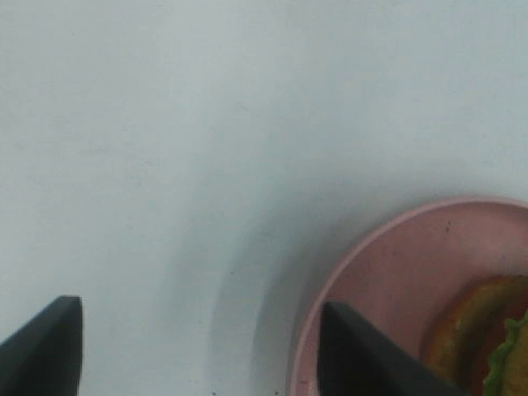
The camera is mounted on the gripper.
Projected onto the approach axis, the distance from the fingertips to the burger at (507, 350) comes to 0.08 meters.
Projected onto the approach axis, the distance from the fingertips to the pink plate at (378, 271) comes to 0.12 meters.
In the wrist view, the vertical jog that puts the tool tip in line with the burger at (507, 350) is 0.07 meters down.
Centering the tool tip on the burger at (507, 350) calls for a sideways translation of 0.13 meters to the right.
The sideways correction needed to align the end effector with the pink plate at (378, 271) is 0.08 meters to the right.
